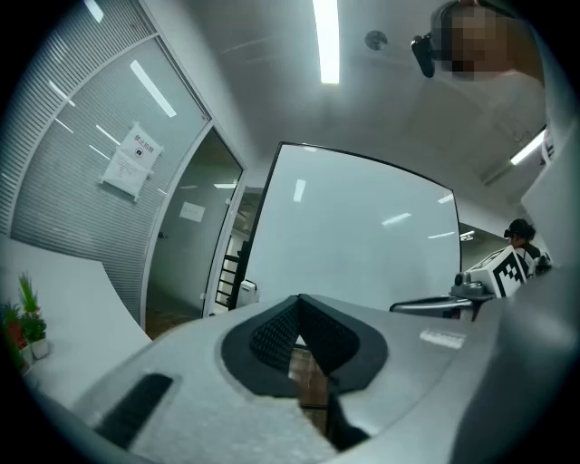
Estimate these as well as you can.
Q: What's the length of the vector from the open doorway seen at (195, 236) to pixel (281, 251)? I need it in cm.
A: Around 140.4 centimetres.
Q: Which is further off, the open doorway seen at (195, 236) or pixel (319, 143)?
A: It would be pixel (319, 143).
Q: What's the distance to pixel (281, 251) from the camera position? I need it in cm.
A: I'd say 54.5 centimetres.
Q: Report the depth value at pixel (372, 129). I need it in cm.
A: It's 159.9 centimetres away.
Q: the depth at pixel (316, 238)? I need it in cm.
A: Around 54.8 centimetres.
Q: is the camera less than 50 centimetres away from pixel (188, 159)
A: no
